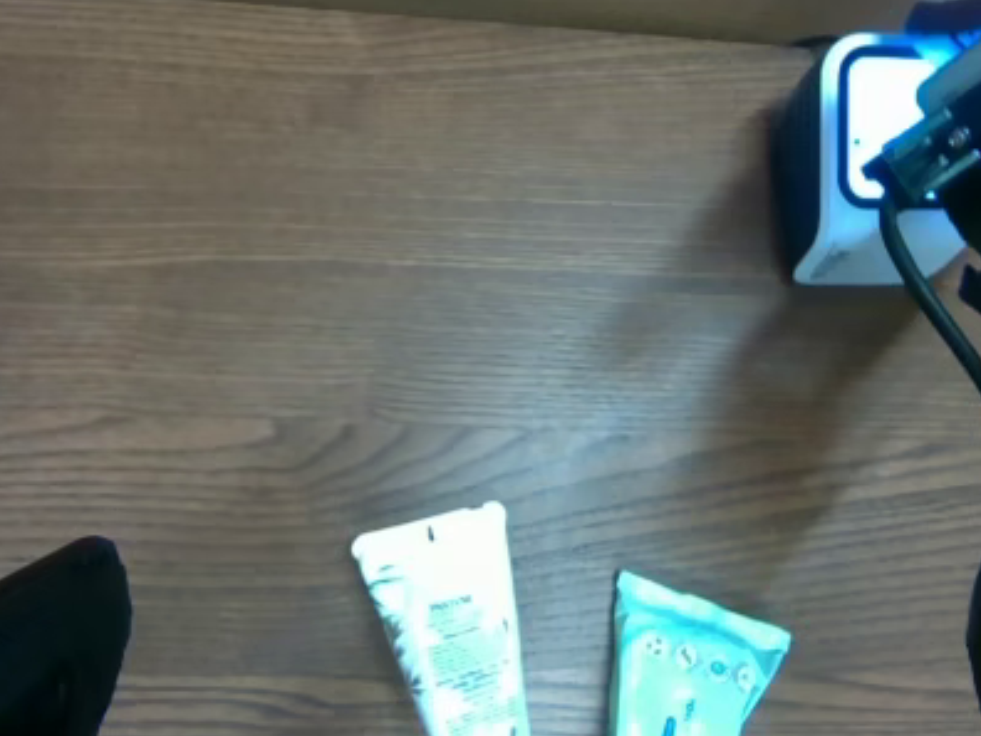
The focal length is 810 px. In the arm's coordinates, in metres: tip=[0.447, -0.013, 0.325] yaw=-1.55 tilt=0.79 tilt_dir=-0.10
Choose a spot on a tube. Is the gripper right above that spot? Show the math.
Tube: at (437, 561)
Where the gripper would land: (449, 574)
Offset right in the image ~ -0.006 m
Offset up in the image ~ 0.006 m
Image right, in the arm's axes = (cos(yaw), sin(yaw)) = (cos(-1.55), sin(-1.55)) = (0.021, -1.000)
Image up, in the arm's axes = (-sin(yaw), cos(yaw)) = (1.000, 0.021)
Move = offset right * image right + offset up * image up = -0.006 * (0.021, -1.000) + 0.006 * (1.000, 0.021) = (0.006, 0.006) m
Goal = tip + move = (0.447, -0.013) + (0.006, 0.006) = (0.453, -0.007) m
Length of the move = sqrt(0.006**2 + 0.006**2) = 0.008 m
Lined up (within 0.02 m)? 0.008 < 0.02, so yes
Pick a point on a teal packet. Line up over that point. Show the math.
Teal packet: at (699, 655)
Where the gripper would land: (449, 574)
Offset right in the image ~ 0.122 m
Offset up in the image ~ -0.036 m
Image right, in the arm's axes = (cos(yaw), sin(yaw)) = (cos(-1.55), sin(-1.55)) = (0.021, -1.000)
Image up, in the arm's axes = (-sin(yaw), cos(yaw)) = (1.000, 0.021)
Move = offset right * image right + offset up * image up = 0.122 * (0.021, -1.000) + (-0.036) * (1.000, 0.021) = (-0.033, -0.123) m
Goal = tip + move = (0.447, -0.013) + (-0.033, -0.123) = (0.414, -0.136) m
Length of the move = sqrt((-0.033)**2 + (-0.123)**2) = 0.127 m
Lined up before the move (within 0.02 m)? 0.127 >= 0.02, so no
